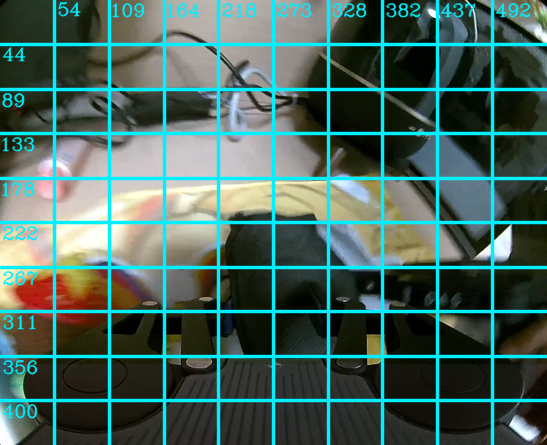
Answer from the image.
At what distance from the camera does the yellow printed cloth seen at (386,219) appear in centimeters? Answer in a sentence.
The yellow printed cloth seen at (386,219) is at a depth of 32.8 centimeters.
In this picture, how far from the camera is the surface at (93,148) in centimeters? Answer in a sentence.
The surface at (93,148) lies at roughly 22.9 centimeters from the camera.
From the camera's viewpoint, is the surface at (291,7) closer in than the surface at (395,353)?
Nope.
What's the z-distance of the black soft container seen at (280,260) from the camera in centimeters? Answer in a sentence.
The depth of the black soft container seen at (280,260) is 13.0 centimeters.
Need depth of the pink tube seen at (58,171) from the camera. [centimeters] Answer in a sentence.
Looking through the camera, the pink tube seen at (58,171) is about 16.4 centimeters away.
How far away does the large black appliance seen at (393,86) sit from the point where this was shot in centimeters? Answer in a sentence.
Seen from the camera, the large black appliance seen at (393,86) lies at a depth of 24.5 centimeters.
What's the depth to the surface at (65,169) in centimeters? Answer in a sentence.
Relative to the camera, the surface at (65,169) sits at a depth of 17.3 centimeters.
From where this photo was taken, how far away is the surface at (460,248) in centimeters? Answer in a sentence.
Looking through the camera, the surface at (460,248) is about 36.8 centimeters away.
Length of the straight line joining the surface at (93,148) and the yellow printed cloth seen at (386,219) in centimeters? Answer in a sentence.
In the real scene, the surface at (93,148) and the yellow printed cloth seen at (386,219) are separated by 38.2 centimeters, point to point.
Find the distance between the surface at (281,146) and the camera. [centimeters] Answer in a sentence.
In this image, the depth of the surface at (281,146) is roughly 35.6 centimeters.
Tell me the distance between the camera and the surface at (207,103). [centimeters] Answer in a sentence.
The scene depth at the surface at (207,103) is 32.0 centimeters.
